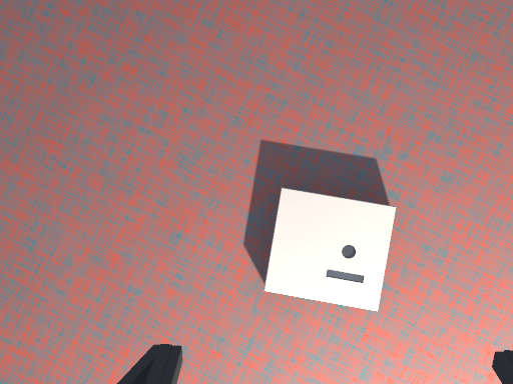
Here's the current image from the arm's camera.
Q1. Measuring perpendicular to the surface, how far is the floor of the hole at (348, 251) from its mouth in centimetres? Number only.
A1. 1.4

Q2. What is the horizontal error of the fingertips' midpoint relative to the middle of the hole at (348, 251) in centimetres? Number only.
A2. 3.7

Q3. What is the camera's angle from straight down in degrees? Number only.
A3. 3

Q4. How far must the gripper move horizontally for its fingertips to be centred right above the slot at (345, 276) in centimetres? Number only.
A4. 4.3

